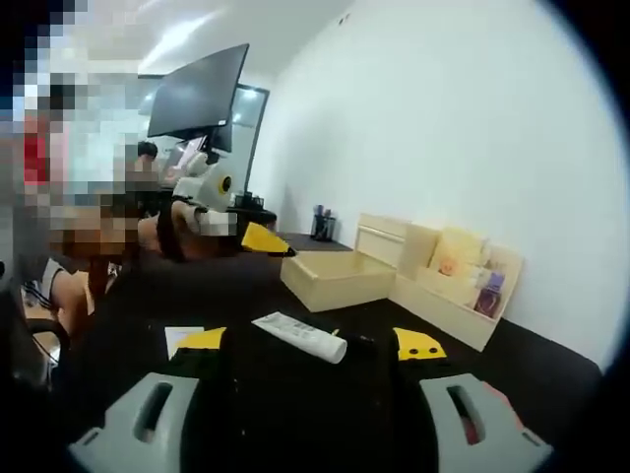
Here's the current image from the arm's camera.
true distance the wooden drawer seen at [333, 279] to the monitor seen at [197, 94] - 842 mm
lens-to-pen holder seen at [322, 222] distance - 839 mm
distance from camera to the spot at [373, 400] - 136 mm
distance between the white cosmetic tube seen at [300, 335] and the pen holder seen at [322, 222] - 660 mm
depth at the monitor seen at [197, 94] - 583 mm
